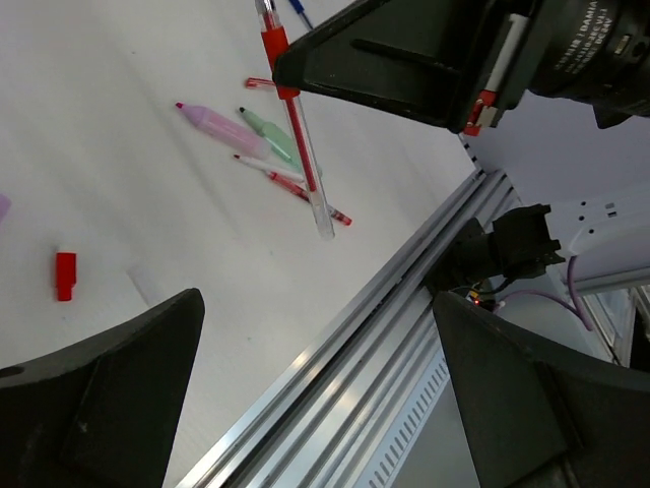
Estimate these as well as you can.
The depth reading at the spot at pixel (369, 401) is 42.6cm.
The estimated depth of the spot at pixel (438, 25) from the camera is 16.5cm.
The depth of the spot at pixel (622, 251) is 73.5cm.
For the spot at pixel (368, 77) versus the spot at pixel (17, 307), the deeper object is the spot at pixel (17, 307).
